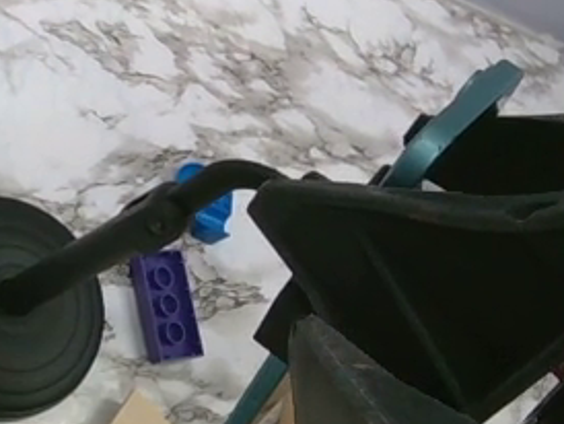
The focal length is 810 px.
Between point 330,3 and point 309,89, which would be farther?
point 330,3

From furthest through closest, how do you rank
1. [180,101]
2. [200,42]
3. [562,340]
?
[200,42], [180,101], [562,340]

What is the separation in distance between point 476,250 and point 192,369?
30.8 centimetres

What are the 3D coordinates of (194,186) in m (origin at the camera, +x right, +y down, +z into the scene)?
(-0.030, -0.009, 0.270)

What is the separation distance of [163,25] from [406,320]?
39.6 centimetres

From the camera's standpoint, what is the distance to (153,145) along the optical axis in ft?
1.64

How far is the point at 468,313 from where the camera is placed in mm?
186

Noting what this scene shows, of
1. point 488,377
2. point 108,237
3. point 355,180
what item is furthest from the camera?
point 355,180

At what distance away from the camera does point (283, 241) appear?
214 mm

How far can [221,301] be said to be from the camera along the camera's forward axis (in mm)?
497

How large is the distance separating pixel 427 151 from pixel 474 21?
724 millimetres

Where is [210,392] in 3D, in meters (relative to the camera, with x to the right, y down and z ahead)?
(-0.042, 0.105, 0.466)

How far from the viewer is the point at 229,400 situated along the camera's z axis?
474 millimetres

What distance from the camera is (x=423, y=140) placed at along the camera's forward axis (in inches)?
7.76

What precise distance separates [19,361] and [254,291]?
18.4 centimetres

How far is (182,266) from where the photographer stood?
46.9 cm

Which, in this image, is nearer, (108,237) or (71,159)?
(108,237)

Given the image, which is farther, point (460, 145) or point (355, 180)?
point (355, 180)

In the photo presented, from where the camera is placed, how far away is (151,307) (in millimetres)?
440

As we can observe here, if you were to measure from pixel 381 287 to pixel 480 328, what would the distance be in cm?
2.5

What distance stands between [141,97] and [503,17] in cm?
55.3

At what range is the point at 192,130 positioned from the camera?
530 mm

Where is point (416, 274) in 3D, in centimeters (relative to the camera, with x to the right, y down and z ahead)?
(3.0, 1.5, 19.2)
